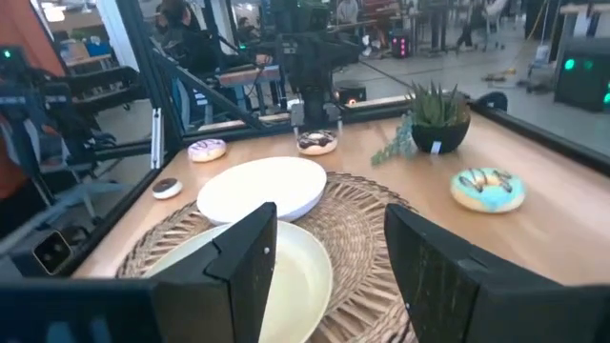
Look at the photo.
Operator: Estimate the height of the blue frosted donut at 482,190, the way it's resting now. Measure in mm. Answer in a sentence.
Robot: It stands 29 mm high.
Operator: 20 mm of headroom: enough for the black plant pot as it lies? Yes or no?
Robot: no
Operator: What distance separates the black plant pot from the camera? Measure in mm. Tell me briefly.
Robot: Close to 514 mm.
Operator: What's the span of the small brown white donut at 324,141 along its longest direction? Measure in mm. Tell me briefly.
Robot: Looks like 81 mm.
